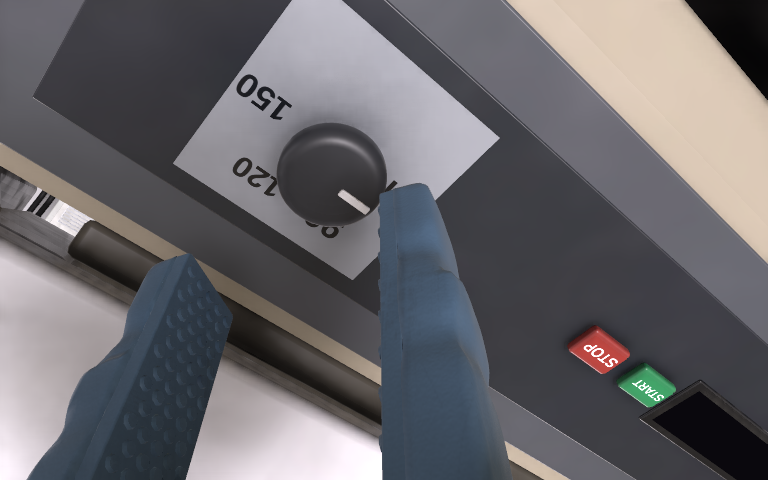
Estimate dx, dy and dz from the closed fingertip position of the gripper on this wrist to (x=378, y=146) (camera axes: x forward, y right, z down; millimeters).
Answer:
(49, -4, -28)

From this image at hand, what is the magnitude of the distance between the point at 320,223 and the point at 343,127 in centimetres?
3.0

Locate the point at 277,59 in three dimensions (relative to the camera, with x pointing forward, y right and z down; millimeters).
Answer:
(170, -31, -52)

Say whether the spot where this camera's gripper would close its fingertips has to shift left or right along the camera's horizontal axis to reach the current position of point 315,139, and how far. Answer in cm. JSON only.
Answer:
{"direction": "left", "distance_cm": 2.0}

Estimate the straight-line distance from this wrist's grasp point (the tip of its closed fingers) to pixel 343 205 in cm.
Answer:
3.8

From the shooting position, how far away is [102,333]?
0.209 m

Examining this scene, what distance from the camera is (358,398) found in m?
0.329

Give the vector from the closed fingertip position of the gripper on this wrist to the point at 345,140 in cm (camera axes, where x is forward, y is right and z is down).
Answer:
(2.4, -1.2, -2.5)

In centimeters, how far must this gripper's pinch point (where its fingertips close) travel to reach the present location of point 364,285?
8.4

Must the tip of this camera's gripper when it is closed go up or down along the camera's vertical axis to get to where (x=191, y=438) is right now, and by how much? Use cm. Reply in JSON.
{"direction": "down", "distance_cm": 4.1}

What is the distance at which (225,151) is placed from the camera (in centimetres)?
18.6

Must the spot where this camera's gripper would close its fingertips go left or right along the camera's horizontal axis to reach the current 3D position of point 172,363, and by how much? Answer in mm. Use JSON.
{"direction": "left", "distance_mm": 44}

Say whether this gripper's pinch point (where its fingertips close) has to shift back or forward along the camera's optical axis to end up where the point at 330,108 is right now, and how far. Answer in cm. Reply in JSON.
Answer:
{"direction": "forward", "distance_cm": 4.2}

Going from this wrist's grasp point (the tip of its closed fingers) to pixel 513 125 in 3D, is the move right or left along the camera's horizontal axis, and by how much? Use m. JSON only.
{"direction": "right", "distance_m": 0.038}

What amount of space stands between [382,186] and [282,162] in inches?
1.14

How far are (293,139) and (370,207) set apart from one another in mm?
29

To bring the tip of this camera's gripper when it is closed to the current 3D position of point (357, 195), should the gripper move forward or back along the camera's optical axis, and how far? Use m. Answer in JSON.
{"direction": "forward", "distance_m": 0.033}

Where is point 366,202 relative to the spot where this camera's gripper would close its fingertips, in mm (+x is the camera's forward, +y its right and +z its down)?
(35, -7, -9)

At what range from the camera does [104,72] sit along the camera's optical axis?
17.2 centimetres

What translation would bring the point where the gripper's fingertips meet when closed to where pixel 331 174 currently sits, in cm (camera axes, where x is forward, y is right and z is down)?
(2.9, -1.7, -1.6)
